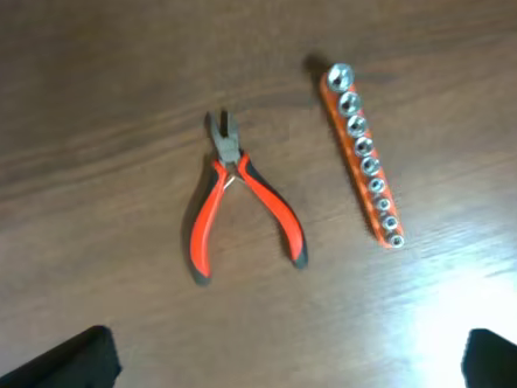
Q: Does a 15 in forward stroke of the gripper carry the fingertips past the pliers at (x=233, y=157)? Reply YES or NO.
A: YES
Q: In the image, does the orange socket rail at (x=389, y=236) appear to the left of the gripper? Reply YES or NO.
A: NO
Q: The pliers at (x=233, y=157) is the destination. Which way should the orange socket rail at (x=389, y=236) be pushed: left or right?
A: left
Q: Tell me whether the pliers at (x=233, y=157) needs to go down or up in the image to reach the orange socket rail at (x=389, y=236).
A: down
